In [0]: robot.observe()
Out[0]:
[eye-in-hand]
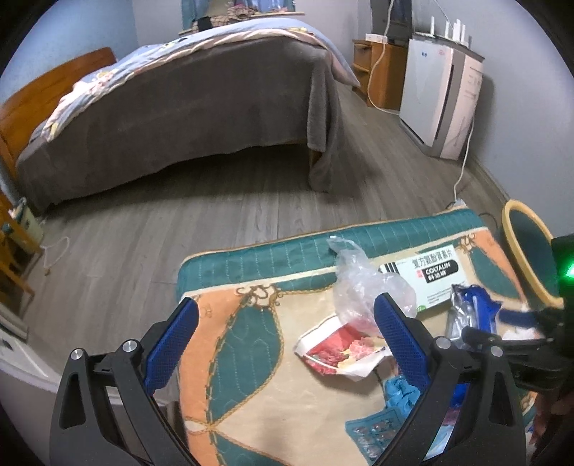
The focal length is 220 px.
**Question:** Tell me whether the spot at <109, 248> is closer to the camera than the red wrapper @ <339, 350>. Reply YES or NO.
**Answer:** NO

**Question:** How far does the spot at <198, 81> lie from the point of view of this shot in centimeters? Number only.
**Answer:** 48.1

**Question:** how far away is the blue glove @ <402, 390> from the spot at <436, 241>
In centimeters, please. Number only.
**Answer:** 20.9

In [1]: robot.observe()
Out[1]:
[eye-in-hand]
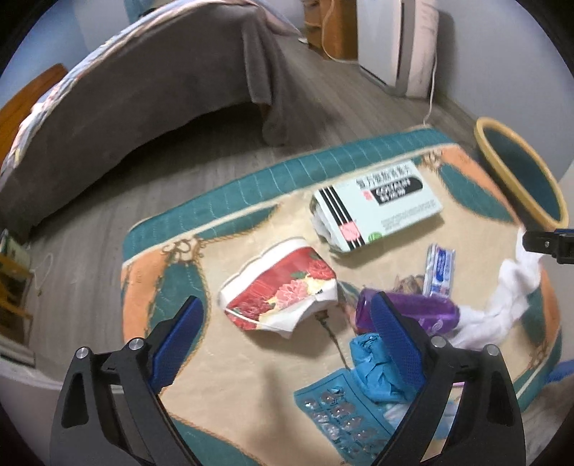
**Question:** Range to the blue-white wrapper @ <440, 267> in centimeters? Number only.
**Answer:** 16.9

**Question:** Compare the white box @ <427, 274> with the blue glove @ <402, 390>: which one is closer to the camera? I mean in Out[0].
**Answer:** blue glove

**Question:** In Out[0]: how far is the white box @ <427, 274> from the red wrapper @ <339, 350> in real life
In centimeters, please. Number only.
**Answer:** 14.4

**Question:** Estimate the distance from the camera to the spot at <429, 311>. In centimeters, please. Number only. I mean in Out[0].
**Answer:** 22.0

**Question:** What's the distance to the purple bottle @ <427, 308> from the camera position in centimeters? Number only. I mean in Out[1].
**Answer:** 13.8

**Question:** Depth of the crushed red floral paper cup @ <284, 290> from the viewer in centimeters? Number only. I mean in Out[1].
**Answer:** 16.6

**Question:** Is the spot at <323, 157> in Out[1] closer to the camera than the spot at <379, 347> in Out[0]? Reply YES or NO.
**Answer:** NO

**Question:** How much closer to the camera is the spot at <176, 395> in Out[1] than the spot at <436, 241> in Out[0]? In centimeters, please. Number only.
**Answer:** 12.5

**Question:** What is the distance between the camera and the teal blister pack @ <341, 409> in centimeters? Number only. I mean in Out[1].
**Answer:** 10.4

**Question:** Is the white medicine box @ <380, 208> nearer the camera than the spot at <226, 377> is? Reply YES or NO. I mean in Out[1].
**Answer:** NO

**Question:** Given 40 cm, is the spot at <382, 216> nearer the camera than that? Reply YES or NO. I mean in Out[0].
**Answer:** NO

